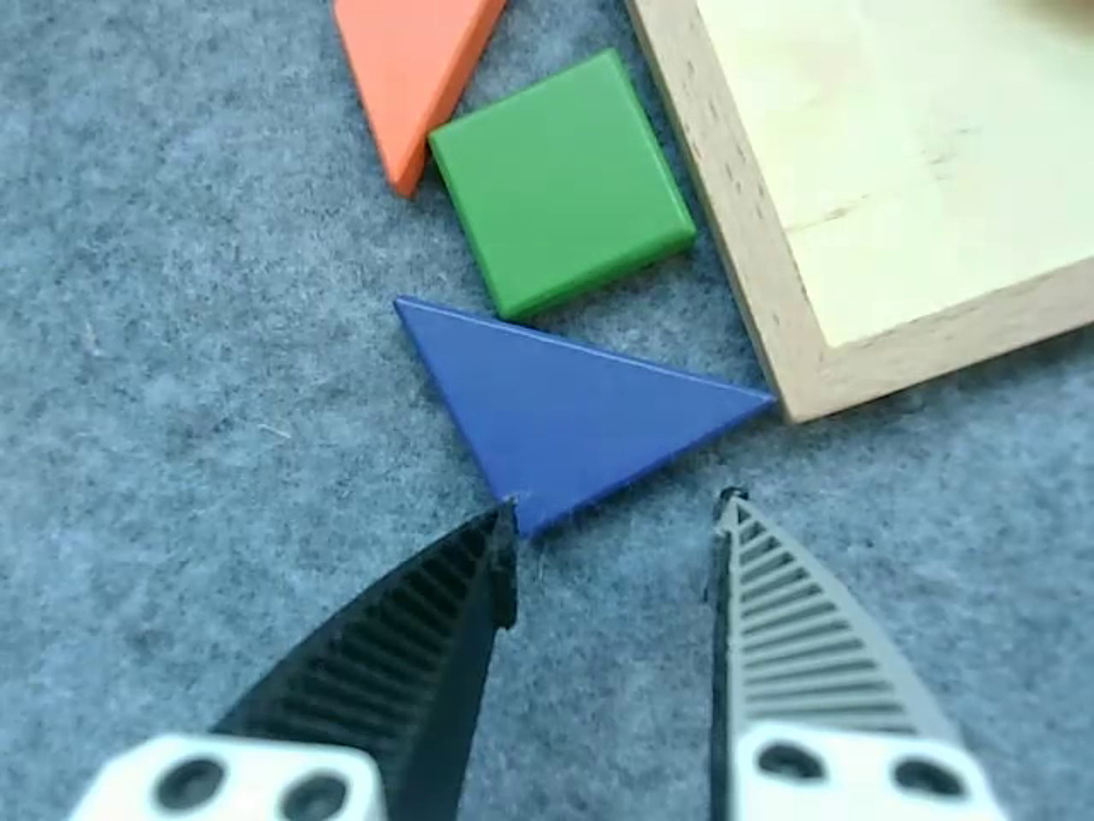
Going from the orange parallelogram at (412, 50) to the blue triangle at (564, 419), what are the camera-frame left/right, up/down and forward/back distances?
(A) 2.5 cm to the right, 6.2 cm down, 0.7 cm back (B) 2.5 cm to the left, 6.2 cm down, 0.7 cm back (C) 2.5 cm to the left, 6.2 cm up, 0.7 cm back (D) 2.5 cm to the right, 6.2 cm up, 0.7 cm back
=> A
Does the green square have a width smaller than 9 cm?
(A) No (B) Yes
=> B
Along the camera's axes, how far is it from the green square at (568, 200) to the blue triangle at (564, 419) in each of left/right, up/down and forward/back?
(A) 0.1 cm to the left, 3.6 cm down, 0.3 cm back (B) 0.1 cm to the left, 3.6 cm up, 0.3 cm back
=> A
